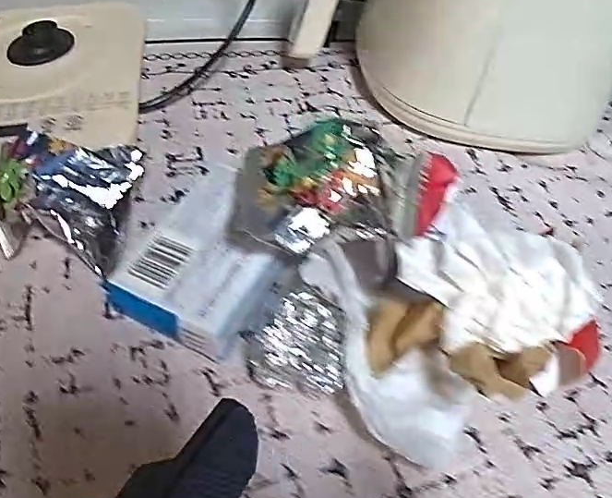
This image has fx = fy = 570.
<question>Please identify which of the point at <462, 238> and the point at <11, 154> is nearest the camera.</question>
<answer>point at <462, 238></answer>
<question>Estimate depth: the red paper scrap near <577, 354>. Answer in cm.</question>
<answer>25.6</answer>
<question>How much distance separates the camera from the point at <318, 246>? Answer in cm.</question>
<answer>25.9</answer>
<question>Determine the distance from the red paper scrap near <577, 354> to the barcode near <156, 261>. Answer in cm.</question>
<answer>21.4</answer>
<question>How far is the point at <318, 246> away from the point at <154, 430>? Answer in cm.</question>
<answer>11.2</answer>
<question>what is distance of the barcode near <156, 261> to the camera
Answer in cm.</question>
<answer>27.4</answer>
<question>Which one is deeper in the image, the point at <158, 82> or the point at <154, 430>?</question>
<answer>point at <158, 82></answer>
